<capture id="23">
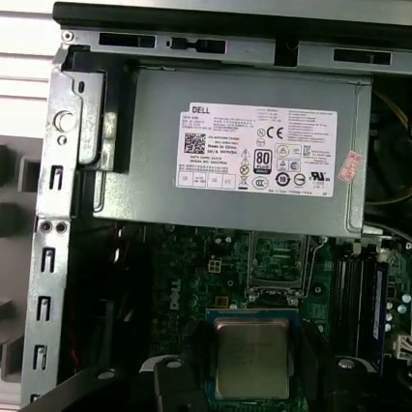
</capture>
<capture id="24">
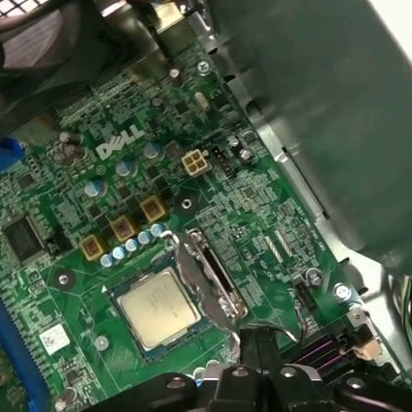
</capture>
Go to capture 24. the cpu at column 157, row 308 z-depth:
18.6 centimeters
